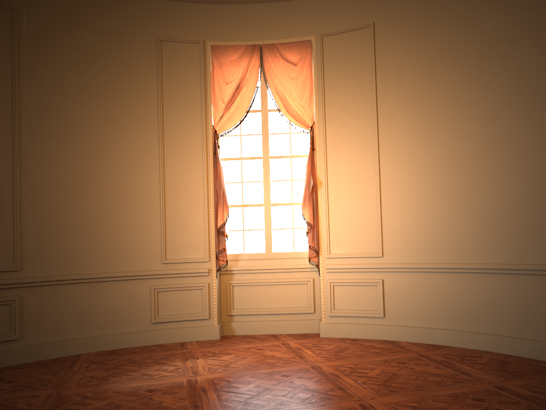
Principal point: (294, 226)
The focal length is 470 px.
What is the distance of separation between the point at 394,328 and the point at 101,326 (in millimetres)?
3388

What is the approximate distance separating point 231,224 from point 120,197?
4.63ft

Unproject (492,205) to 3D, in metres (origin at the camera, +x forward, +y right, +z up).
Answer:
(4.81, 2.01, 0.22)

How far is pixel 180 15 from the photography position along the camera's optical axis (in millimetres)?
5979

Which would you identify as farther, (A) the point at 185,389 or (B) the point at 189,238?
(B) the point at 189,238

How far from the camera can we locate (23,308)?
4.98m

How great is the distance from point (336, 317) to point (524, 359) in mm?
2128

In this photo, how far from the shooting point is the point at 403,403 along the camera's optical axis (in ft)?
11.0

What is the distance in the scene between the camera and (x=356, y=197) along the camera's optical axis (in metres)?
5.74

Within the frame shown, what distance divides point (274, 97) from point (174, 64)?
1.32 m

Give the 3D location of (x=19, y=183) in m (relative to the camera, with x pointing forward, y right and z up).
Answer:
(5.02, -2.92, 0.46)

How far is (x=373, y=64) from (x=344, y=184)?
147 centimetres

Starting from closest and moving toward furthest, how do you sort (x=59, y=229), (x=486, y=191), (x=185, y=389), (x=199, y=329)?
(x=185, y=389) → (x=486, y=191) → (x=59, y=229) → (x=199, y=329)

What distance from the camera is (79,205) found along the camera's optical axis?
5397 mm

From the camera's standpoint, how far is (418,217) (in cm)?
537

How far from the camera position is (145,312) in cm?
569

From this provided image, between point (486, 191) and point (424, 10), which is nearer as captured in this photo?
point (486, 191)

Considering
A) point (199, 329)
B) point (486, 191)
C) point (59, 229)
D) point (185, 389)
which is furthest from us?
point (199, 329)

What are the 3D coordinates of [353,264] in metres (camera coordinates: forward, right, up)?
(5.69, 0.71, -0.45)

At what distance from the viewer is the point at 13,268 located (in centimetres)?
492

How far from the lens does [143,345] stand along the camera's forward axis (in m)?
5.63

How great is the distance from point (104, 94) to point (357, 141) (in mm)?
3062

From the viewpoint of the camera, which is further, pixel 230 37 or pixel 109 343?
pixel 230 37
